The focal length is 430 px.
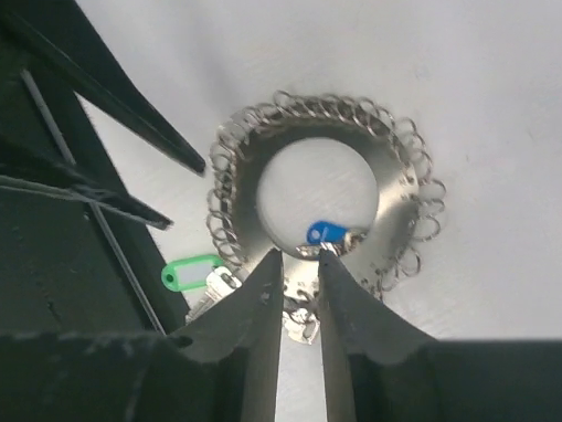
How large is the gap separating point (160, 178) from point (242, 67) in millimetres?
102

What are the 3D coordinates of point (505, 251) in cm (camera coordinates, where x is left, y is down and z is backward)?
(-14.8, 2.7, -27.5)

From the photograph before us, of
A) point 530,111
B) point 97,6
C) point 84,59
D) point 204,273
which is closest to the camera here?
point 84,59

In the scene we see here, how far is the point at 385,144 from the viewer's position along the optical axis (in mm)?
291

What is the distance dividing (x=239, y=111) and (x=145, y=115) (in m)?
0.17

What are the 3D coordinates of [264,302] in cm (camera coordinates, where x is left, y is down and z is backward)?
(0.4, 2.0, -9.8)

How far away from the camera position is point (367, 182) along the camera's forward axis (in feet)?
0.97

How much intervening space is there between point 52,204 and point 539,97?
361 mm

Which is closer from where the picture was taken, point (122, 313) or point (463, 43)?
point (463, 43)

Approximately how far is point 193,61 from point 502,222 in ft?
0.81

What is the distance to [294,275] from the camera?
0.996ft

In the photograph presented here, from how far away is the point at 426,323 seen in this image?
0.935ft

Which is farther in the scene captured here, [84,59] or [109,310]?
[109,310]

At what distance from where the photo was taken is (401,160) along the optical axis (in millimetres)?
289

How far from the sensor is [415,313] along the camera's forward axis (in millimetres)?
287

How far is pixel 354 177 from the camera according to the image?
296 millimetres

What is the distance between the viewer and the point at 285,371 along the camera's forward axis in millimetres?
306

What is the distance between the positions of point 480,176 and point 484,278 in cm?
6.8

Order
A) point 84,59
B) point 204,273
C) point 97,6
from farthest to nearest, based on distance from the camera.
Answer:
point 97,6, point 204,273, point 84,59

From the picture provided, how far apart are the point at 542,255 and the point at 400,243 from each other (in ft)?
0.30

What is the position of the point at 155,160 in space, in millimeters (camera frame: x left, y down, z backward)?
(94, -38, -329)

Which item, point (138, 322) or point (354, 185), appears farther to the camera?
point (138, 322)

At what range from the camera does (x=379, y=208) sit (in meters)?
0.29
